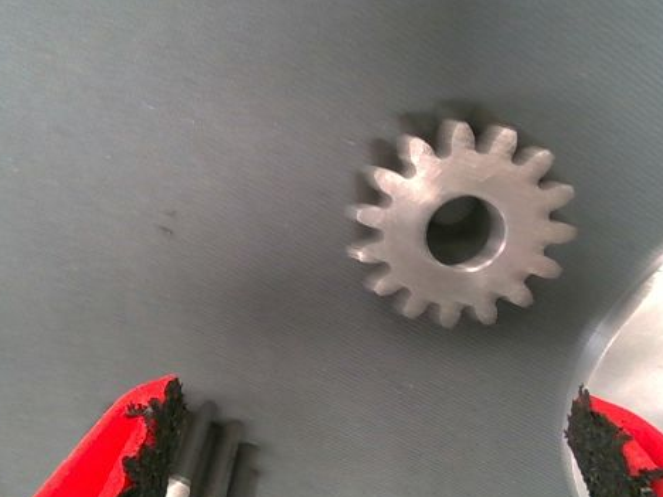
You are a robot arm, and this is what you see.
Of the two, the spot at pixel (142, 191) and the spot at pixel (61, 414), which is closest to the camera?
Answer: Pretty sure it's the spot at pixel (142, 191).
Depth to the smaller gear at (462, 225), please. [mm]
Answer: 124 millimeters or so.
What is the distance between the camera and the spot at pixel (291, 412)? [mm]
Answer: Somewhere near 157 millimeters.
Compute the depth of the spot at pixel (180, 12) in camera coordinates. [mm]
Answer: 117 millimeters.
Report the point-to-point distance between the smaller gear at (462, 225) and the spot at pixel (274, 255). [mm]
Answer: Roughly 46 millimeters.
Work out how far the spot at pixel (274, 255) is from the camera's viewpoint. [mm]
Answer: Its depth is about 138 millimeters.
